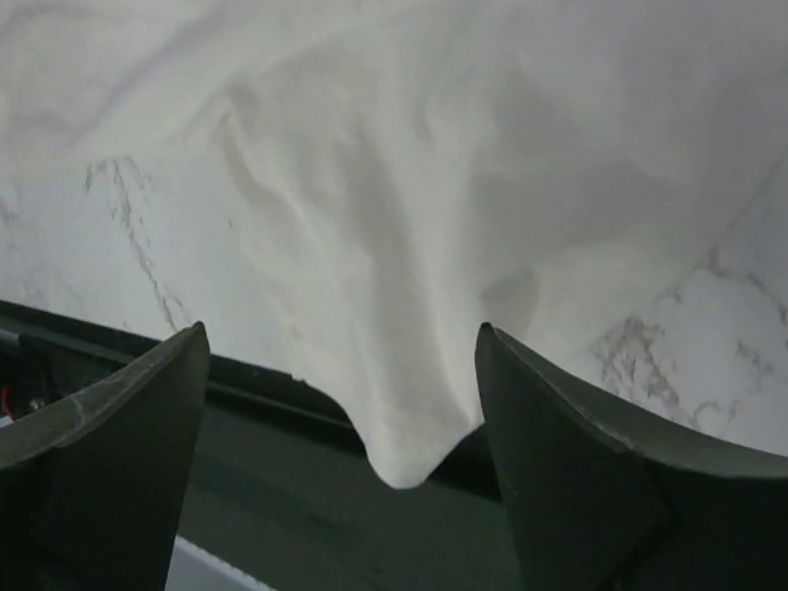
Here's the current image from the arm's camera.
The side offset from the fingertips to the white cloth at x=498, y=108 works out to 2 inches right.
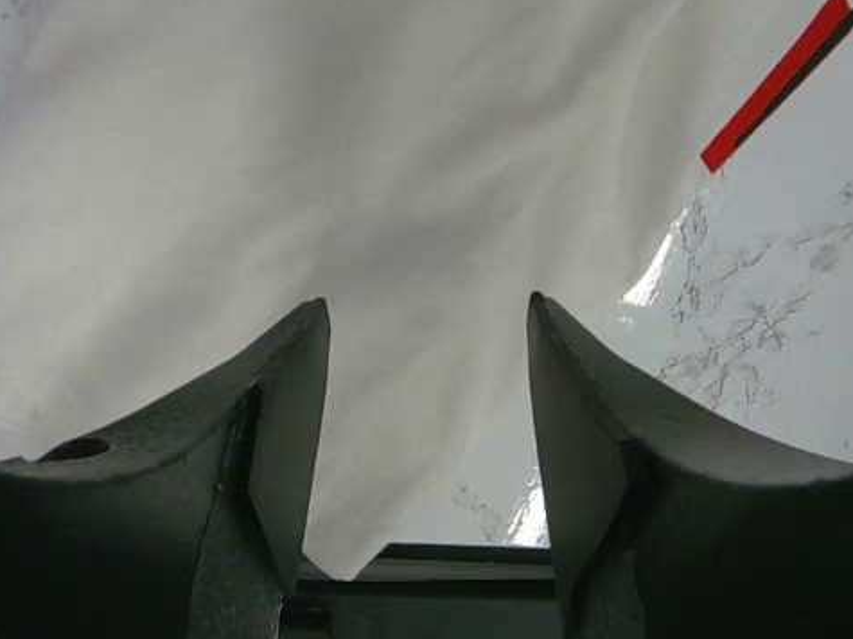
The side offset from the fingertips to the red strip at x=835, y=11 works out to 6 inches right.
